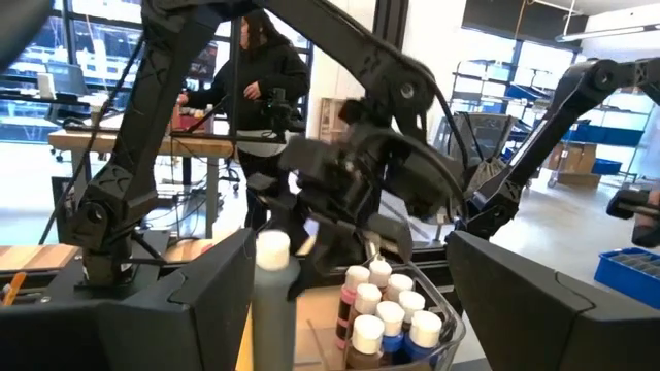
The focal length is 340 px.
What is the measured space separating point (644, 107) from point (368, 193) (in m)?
6.37

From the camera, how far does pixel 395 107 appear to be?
1.108 feet

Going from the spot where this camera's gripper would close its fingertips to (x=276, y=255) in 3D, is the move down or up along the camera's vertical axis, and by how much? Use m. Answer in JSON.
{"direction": "down", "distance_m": 0.036}

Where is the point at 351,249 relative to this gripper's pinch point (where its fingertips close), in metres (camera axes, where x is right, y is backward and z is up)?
(0.007, -0.198, -0.037)

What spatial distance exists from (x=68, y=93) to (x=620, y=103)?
7070 millimetres

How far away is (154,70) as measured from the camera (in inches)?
14.36

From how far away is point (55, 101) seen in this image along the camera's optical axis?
3.38 m

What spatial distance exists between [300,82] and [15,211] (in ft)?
7.97

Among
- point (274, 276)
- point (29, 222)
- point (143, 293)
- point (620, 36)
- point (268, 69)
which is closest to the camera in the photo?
point (143, 293)

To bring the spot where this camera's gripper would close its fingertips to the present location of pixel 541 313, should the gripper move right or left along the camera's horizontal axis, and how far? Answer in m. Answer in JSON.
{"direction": "right", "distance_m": 0.031}

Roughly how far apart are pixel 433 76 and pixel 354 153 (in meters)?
0.11

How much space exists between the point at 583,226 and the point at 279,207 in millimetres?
4231

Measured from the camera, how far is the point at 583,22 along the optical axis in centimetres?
479.6

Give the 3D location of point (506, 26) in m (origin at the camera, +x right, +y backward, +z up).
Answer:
(2.465, -4.667, 2.294)

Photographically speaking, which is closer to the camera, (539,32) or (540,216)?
(540,216)

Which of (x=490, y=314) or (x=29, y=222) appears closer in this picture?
(x=490, y=314)

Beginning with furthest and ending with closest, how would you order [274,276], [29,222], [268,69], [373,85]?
[29,222] → [268,69] → [373,85] → [274,276]

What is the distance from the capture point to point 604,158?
4.96 m

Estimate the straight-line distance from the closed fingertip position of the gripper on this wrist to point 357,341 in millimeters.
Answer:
217

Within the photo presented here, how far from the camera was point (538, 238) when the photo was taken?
3.08 m

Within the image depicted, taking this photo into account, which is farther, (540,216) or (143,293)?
(540,216)

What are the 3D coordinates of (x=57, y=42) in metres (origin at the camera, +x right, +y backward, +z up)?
(-2.992, -3.594, 1.589)

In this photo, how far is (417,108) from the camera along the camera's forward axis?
33.6cm

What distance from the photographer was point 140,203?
16.58 inches

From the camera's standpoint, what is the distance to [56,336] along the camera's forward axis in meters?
0.04

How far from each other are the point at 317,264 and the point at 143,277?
30.4 cm

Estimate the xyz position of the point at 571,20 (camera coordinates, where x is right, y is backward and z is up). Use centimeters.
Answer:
(348.3, -479.8, 245.2)
